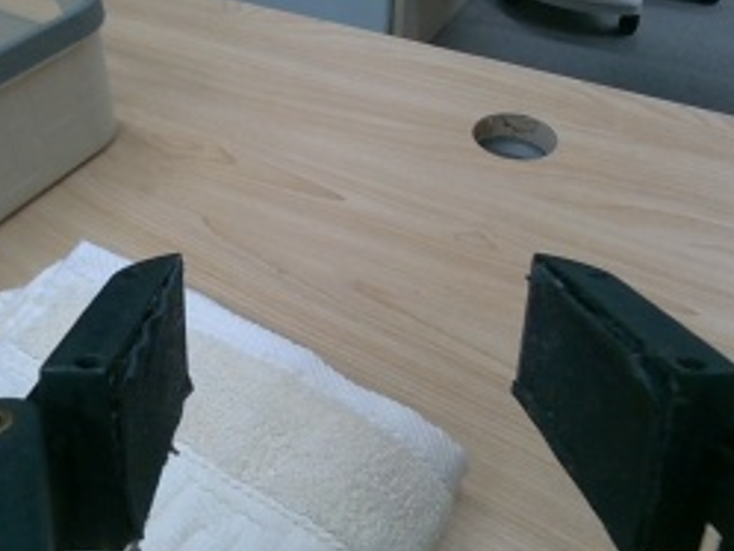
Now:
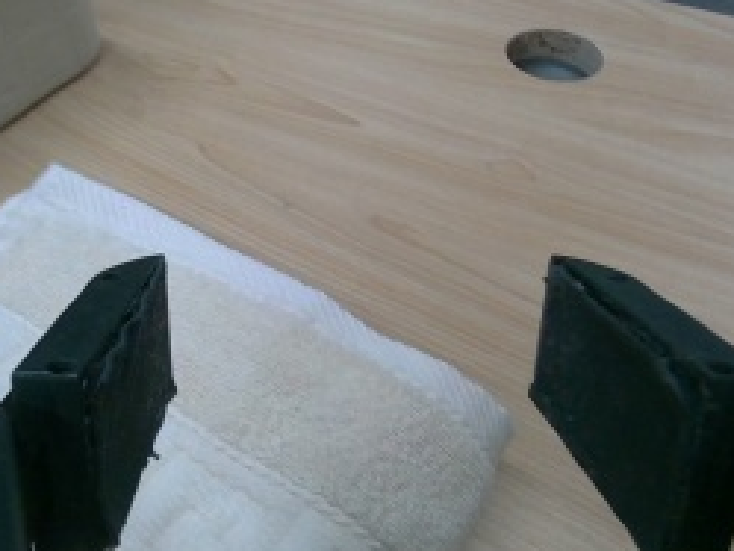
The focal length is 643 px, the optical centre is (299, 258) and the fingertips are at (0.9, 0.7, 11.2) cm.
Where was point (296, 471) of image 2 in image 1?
[286, 497]
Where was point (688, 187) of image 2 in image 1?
[627, 255]
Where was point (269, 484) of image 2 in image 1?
[265, 508]
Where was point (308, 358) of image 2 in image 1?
[296, 404]
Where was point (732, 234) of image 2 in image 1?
[662, 296]
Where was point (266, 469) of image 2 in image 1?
[262, 496]
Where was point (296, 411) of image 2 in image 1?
[287, 448]
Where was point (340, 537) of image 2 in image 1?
[322, 550]
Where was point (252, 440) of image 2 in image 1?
[251, 472]
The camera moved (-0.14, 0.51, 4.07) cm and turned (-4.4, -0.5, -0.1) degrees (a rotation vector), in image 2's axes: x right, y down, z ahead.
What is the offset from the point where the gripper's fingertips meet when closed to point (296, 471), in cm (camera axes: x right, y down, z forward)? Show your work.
In image 1: (286, 497)
Lens distortion: small
With the camera's turn undone = (286, 497) rotated by (4.4, 0.5, 0.1) degrees = (292, 442)
Shift in y = 442 - 471 = -29 px
Pixels from centre = 442 - 258 = 184 px
Depth = (focal length * move down - pixels from centre * move ahead) / shift = (643 * 0.51 - 184 * 4.07) / (-29) = (327.93 - 748.88) / (-29) = -420.95 / (-29) = 14.5 cm
Right of the camera = (x - centre x) * depth / focal length = (296 - 299) * 14.5 / 643 = -0.1 cm
Down from the camera = (y - centre y) * depth / focal length = (471 - 258) * 14.5 / 643 = 4.8 cm
From the fingertips = (right, down, depth) - fingertips = (-0.1, 4.8, 14.5) - (0.9, 0.7, 11.2) = (-1.0, 4.1, 3.3) cm
Would the fingertips close on that exact spot? no
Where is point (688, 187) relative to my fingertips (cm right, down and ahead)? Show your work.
In image 1: (627, 255)
Lens distortion: small
With the camera's turn undone = (627, 255) rotated by (4.4, 0.5, 0.1) degrees = (635, 206)
Shift in x = 635 - 688 = -53 px
Pixels from centre = 635 - 299 = 336 px
Depth = (focal length * move right - pixels from centre * move ahead) / shift = (643 * (-0.14) - 336 * 4.07) / (-53) = (-90.02 - 1367.52) / (-53) = -1457.54 / (-53) = 27.5 cm
Right of the camera: about 16.8 cm
Down from the camera: about -3.1 cm
From the fingertips = (right, down, depth) - fingertips = (16.8, -3.1, 27.5) - (0.9, 0.7, 11.2) = (15.9, -3.8, 16.3) cm
Would the fingertips close on that exact spot? no
